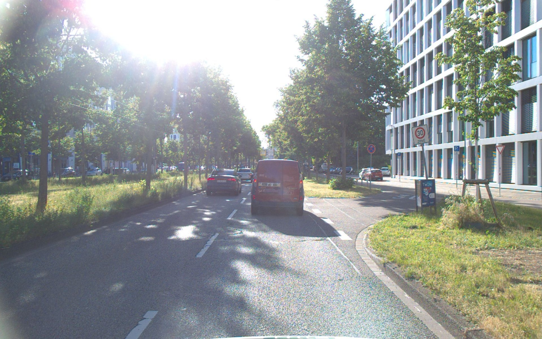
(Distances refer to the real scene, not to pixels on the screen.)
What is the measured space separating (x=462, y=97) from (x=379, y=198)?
12.8 metres

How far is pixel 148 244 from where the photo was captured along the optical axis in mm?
9024

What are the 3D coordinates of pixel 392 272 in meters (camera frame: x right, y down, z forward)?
(1.72, 1.47, 6.66)

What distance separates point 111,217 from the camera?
40.3ft

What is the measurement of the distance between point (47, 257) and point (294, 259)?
4.12m

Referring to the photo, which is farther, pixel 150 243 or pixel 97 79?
pixel 97 79

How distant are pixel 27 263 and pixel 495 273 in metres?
6.87

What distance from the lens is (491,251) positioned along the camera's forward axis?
7.73 m

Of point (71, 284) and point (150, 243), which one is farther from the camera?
point (150, 243)

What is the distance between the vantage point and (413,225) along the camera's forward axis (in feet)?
39.3

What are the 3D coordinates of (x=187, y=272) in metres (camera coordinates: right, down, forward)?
(-1.27, 1.47, 6.61)

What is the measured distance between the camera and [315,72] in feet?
102

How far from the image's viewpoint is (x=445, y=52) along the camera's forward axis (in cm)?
1136

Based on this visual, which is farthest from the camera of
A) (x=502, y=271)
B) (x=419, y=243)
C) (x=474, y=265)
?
(x=419, y=243)

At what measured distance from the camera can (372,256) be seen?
8131 millimetres

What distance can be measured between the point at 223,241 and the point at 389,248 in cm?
343

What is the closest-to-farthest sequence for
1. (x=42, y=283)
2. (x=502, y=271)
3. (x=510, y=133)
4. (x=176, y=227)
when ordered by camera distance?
(x=42, y=283), (x=502, y=271), (x=176, y=227), (x=510, y=133)

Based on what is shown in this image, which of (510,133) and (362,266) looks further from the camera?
(510,133)

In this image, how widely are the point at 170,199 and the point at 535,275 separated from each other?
15583mm

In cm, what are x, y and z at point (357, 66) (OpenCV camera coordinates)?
(525, -609, 2904)

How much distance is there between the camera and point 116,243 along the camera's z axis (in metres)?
9.19

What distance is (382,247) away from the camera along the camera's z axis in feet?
26.7

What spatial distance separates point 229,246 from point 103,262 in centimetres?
239
